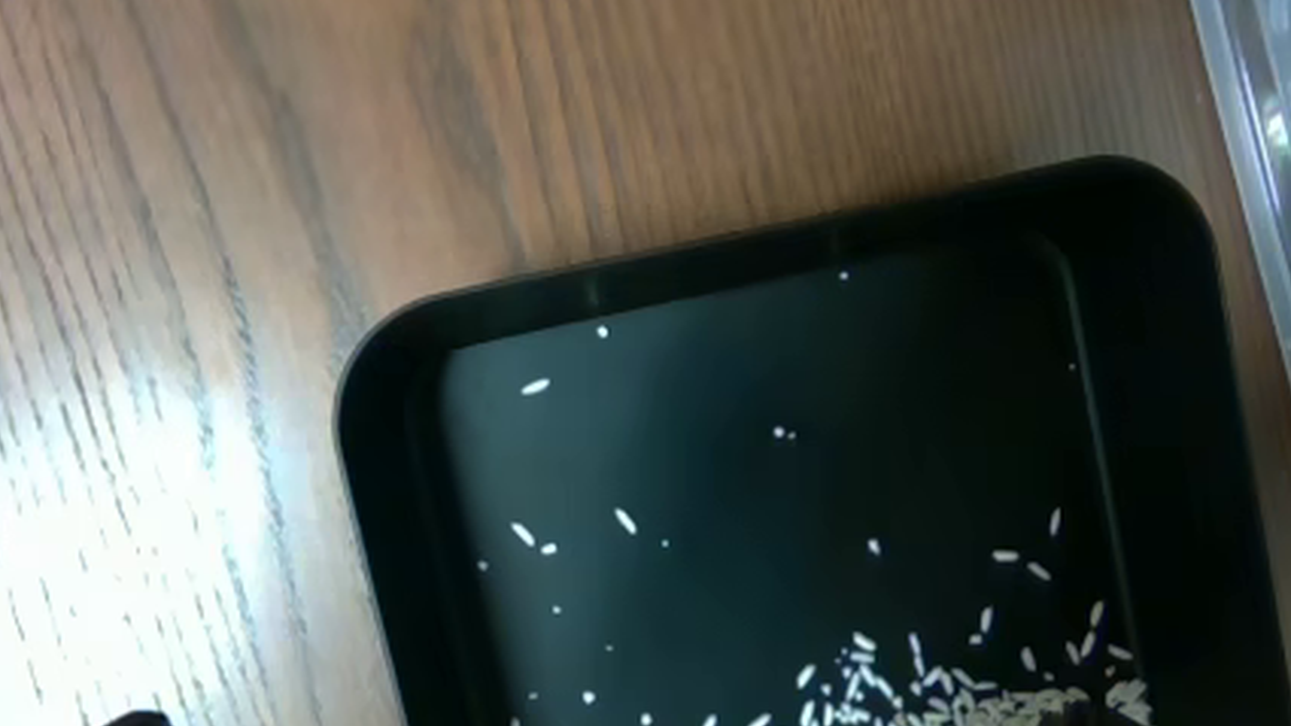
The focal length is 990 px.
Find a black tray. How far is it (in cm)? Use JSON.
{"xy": [973, 335], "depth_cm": 24.5}
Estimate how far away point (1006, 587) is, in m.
0.249
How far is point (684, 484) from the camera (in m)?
0.240
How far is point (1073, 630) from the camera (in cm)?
25.2
